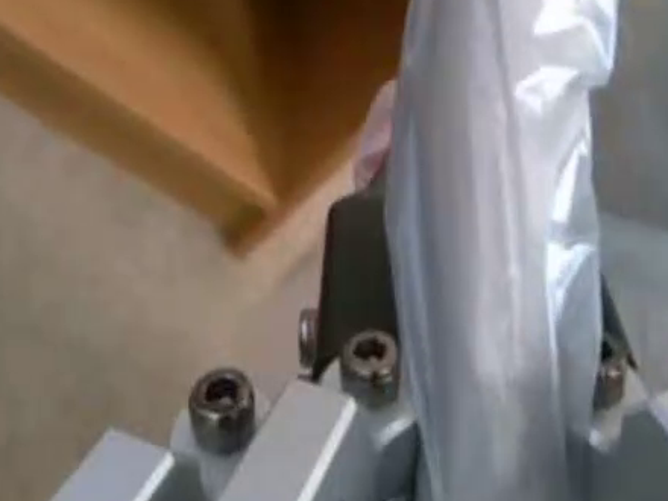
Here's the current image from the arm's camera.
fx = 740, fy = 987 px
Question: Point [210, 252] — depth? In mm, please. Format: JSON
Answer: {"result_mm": 628}

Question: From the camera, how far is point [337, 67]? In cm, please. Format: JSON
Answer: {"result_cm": 58.8}

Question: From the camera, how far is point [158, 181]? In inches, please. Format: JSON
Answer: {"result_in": 23.1}

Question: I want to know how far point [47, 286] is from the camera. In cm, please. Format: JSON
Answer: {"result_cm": 52.2}

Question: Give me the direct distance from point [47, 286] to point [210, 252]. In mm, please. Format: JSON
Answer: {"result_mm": 142}

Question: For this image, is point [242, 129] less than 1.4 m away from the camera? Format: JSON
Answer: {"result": true}

